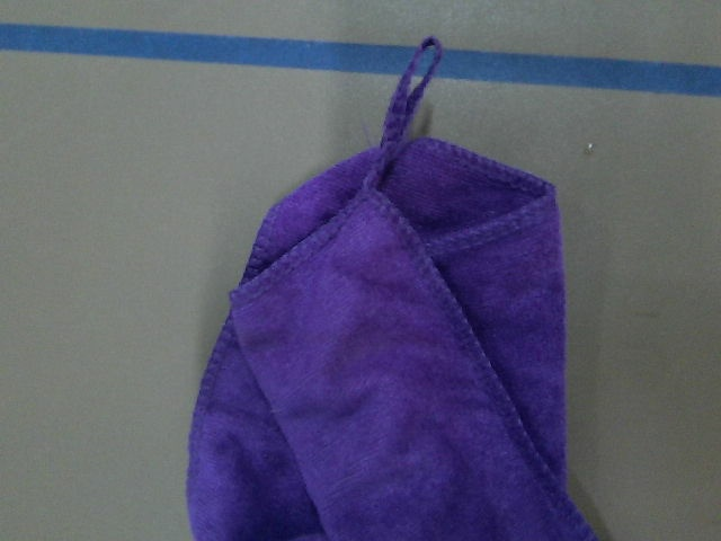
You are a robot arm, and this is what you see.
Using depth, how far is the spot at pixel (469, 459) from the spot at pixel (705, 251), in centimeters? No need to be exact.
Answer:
10 cm.
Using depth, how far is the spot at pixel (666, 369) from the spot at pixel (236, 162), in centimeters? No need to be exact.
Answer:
16 cm.
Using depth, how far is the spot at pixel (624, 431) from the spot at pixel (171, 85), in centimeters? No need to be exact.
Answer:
20 cm.
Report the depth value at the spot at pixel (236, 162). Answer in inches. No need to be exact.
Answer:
7 in.
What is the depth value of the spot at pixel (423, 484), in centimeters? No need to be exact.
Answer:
16 cm.
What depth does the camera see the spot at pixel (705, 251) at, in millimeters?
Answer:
171 mm.
